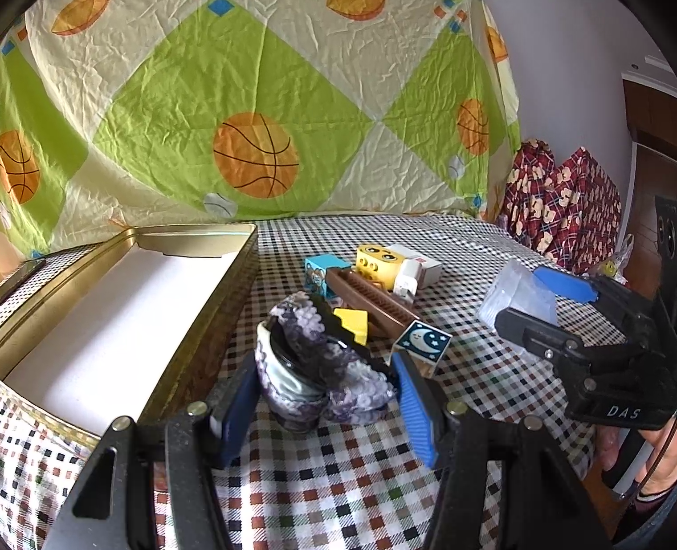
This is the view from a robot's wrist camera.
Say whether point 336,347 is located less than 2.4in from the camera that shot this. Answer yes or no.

no

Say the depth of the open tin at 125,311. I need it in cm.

20.2cm

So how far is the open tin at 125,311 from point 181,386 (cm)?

15.8cm

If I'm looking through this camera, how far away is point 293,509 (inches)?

3.6in

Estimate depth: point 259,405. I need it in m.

0.142m

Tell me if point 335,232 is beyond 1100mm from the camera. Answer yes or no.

no

